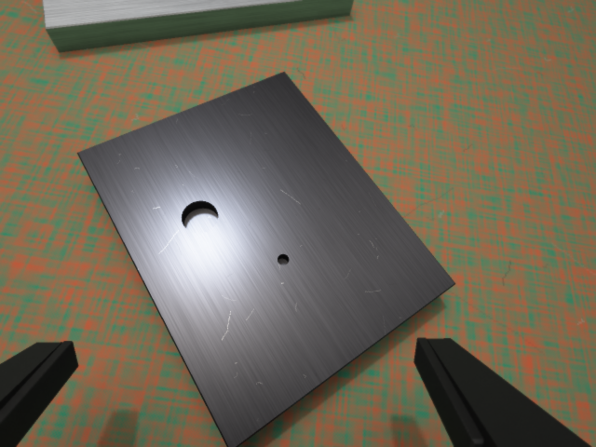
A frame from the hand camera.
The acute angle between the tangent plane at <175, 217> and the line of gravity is 90 degrees.
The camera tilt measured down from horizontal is 65 degrees.
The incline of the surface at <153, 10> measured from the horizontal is 1 degree.
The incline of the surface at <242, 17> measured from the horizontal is 90 degrees.
